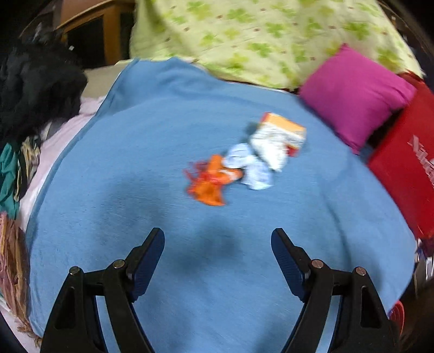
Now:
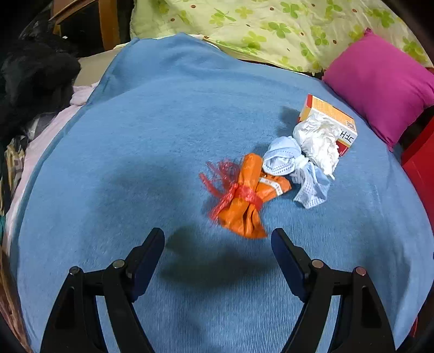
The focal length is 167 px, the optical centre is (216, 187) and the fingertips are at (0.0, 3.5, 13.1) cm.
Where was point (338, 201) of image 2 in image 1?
[284, 187]
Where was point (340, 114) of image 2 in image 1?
[290, 125]
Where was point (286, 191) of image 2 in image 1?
[241, 180]
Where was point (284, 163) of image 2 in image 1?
[237, 160]
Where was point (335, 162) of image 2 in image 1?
[281, 160]
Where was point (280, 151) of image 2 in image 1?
[235, 153]
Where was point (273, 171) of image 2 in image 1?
[229, 166]
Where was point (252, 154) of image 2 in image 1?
[216, 155]
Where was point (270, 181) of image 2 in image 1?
[227, 172]
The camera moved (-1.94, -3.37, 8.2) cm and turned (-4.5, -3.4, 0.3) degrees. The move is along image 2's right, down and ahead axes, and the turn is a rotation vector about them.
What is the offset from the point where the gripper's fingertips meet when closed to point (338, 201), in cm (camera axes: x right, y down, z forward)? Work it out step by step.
Same point in image 1: (284, 187)
Lens distortion: too large to triangulate
Estimated depth ≈ 14.8 cm
Right of the camera ≈ 13.6 cm
Down from the camera ≈ 1.6 cm
From the fingertips = (right, down, depth) - fingertips = (13.6, 1.6, 14.8) - (0.0, 3.5, 13.1) = (13.6, -1.9, 1.7) cm
Between the fingers? no
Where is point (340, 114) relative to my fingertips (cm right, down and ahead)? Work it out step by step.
Same point in image 1: (290, 125)
Lens distortion: too large to triangulate
Estimated depth ≈ 16.5 cm
Right of the camera ≈ 16.9 cm
Down from the camera ≈ -9.8 cm
From the fingertips = (right, down, depth) - fingertips = (16.9, -9.8, 16.5) - (0.0, 3.5, 13.1) = (16.9, -13.3, 3.4) cm
Between the fingers? no
